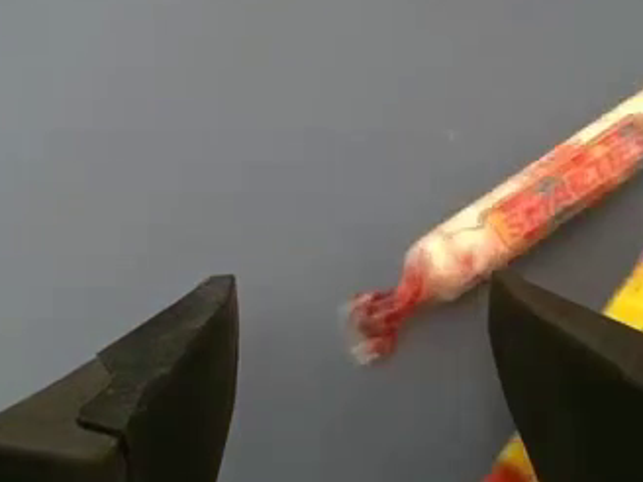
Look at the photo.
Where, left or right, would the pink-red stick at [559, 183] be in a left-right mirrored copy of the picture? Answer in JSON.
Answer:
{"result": "left"}
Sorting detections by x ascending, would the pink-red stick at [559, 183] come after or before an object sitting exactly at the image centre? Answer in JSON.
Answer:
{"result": "after"}
